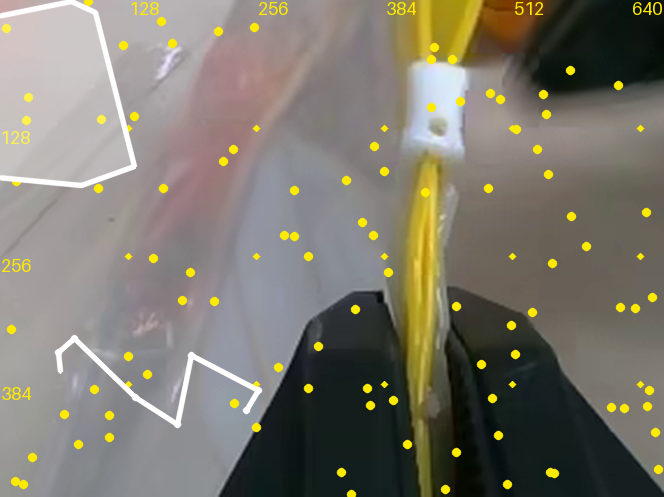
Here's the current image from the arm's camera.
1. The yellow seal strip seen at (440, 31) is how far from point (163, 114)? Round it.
Approximately 21 cm.
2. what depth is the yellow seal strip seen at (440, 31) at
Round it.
About 10 cm from the camera.
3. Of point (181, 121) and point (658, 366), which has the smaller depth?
point (658, 366)
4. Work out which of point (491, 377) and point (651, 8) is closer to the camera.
Point (491, 377) is nearer.
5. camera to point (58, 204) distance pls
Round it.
Depth: 28 cm.
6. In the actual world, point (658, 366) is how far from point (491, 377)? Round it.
I get 12 cm.
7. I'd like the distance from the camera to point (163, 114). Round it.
Point (163, 114) sits about 30 cm away.
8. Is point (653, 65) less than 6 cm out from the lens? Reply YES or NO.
NO
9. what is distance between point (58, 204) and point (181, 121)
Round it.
About 5 cm apart.
